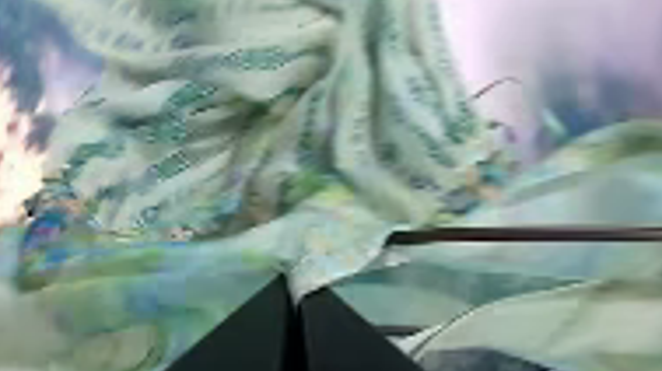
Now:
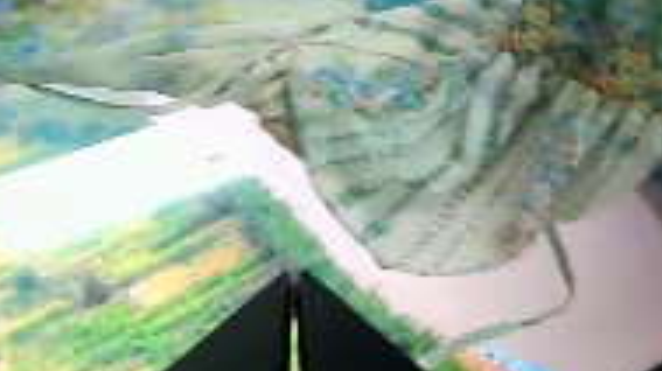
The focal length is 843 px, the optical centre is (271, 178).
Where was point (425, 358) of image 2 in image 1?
[437, 291]
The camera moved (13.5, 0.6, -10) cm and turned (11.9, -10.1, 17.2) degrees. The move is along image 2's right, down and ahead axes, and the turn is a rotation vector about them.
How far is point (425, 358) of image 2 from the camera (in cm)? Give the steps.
Match in image 1: (437, 291)
Lens distortion: small
Corrected for the turn = (437, 291) rotated by (-11.9, 10.1, -17.2) degrees = (666, 402)
Disparity in x = 666 - 425 = 241 px
Pixels from centre = 666 - 271 = 395 px
Depth = (focal length * move right - pixels from centre * move ahead) / disparity = (843 * 13.5 - 395 * (-10)) / 241 = (11380.5 - (-3950)) / 241 = 15330.5 / 241 = 63.6 cm
